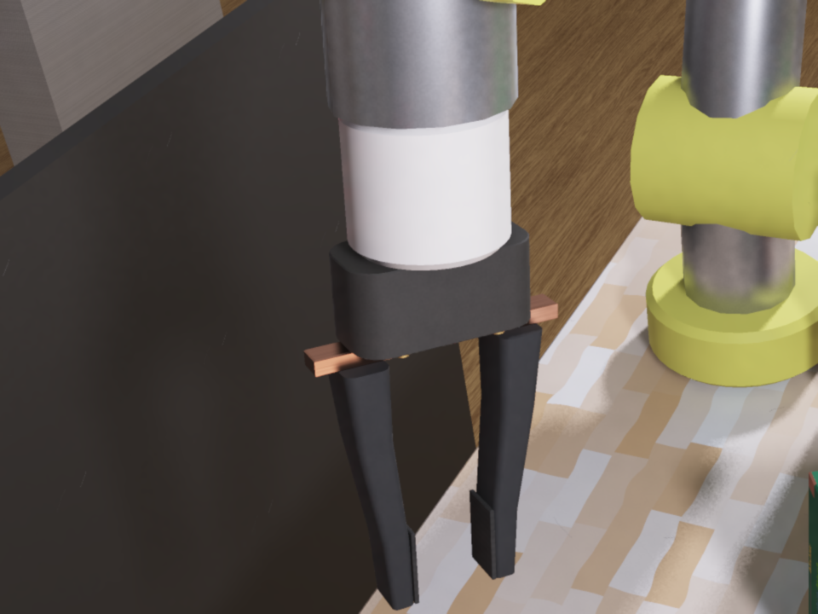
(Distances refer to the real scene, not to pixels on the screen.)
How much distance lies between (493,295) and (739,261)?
301 mm

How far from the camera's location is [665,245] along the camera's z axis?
2.838 feet

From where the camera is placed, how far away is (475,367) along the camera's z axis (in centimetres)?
233.8

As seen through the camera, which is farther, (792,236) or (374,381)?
(792,236)

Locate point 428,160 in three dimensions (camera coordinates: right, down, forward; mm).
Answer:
(6, -43, 414)

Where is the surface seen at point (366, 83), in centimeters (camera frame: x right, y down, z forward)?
(-1.2, -6.4, 40.6)

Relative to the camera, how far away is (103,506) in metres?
0.840

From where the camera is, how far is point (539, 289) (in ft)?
8.210

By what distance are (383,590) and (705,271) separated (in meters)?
0.307

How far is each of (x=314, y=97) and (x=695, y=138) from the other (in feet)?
1.170

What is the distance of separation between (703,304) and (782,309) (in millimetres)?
40

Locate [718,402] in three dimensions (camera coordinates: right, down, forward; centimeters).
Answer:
(16.0, 4.9, 73.1)

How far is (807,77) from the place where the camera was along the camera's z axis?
302.9 cm

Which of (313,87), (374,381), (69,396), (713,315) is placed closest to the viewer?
(374,381)

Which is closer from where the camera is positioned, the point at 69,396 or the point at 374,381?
the point at 374,381

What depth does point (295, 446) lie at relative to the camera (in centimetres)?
101.7

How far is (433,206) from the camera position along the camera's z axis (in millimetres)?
420

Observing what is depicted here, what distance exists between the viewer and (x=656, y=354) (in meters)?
0.765

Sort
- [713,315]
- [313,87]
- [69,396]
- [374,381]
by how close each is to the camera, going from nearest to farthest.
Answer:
[374,381], [713,315], [69,396], [313,87]

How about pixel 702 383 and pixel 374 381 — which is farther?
pixel 702 383

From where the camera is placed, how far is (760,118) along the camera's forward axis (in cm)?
67.5

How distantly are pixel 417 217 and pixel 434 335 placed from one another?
0.044m
